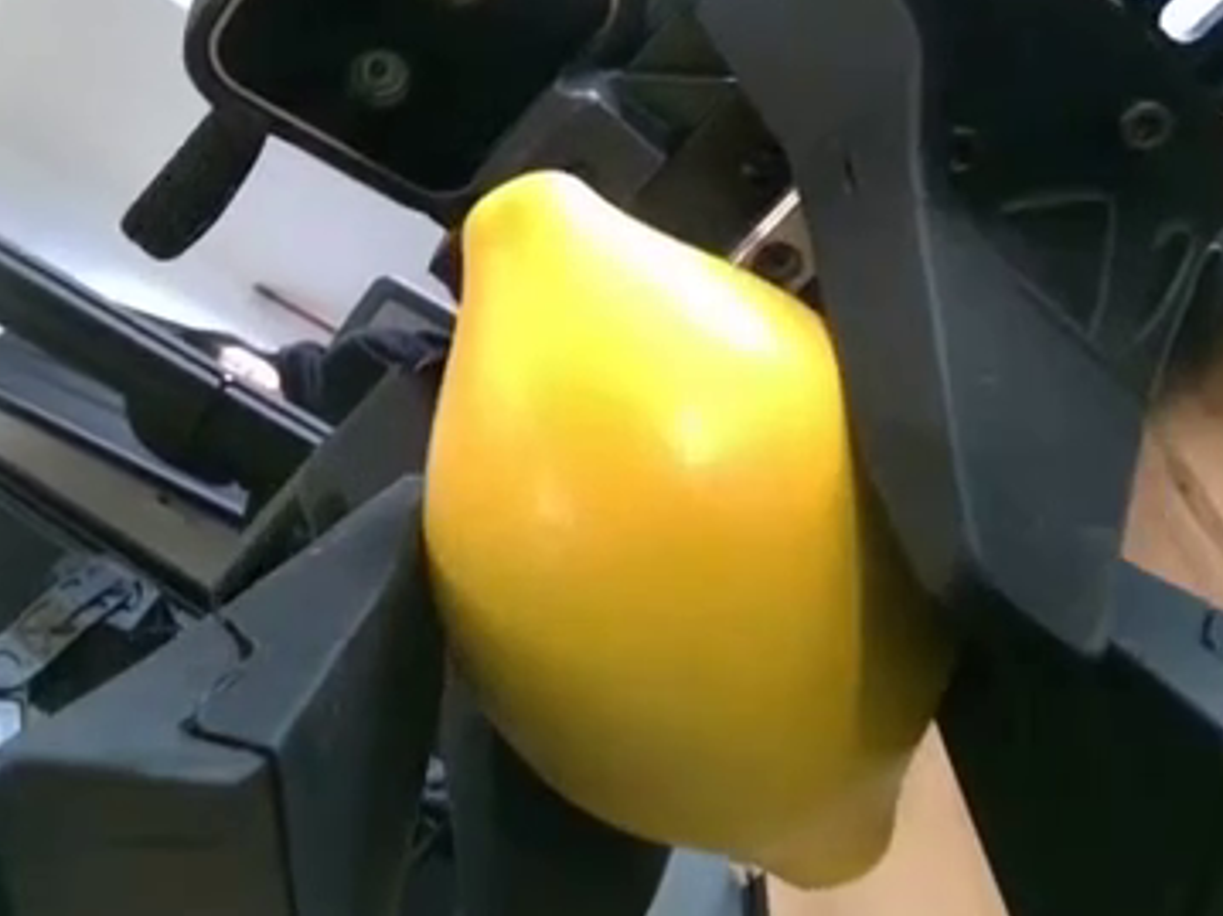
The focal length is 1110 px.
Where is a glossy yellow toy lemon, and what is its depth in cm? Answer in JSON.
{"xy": [689, 628], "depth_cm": 8.2}
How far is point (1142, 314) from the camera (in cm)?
10.8
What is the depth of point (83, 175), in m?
3.53
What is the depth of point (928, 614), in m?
0.09
